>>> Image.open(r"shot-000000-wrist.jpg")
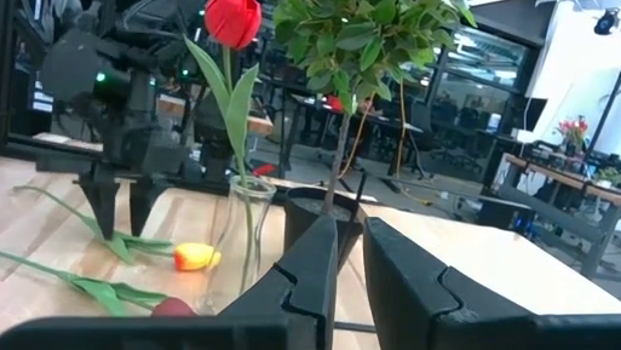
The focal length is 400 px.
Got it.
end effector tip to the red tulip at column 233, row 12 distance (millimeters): 230
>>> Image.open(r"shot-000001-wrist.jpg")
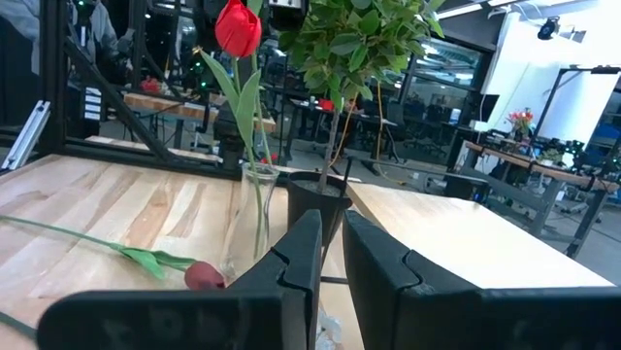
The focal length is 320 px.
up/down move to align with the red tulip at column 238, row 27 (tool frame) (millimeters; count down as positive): -78
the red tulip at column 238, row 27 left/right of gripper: left
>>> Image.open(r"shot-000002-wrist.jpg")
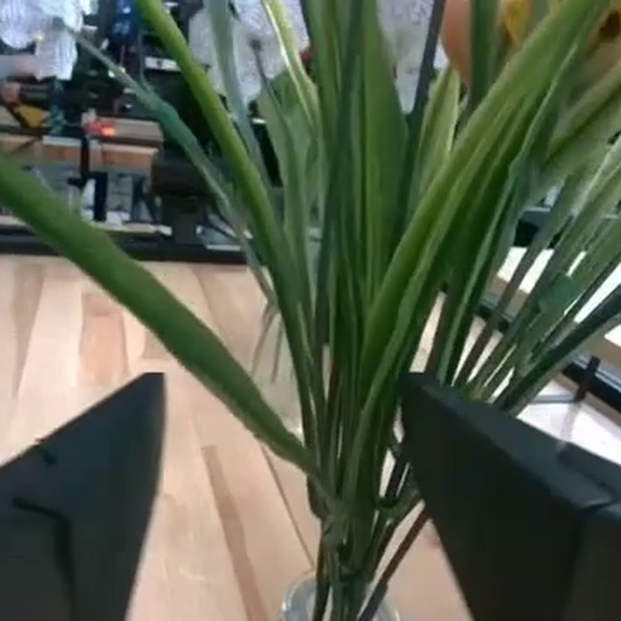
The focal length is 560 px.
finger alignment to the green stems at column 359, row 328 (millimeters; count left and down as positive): (-14, -9)
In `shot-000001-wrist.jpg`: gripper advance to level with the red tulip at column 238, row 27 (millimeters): 208
